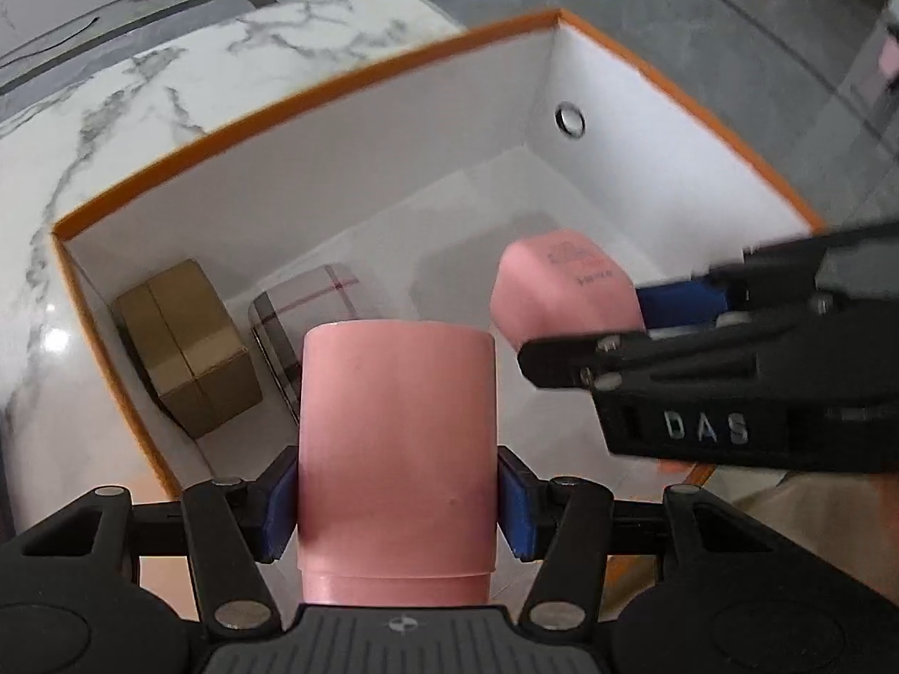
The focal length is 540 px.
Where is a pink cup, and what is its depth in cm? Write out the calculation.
Position in the image: (397, 401)
Endpoints: (299, 463), (496, 463)
Span in the image = 496 - 299 = 197 px
Real span: about 4.6 cm
Depth = focal length * real span / span in the image = 540 * 4.6 / 197 = 12.6 cm
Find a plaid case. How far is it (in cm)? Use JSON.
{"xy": [325, 295], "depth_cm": 27.7}
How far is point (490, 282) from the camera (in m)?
0.314
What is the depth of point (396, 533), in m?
0.111
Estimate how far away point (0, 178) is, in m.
0.342
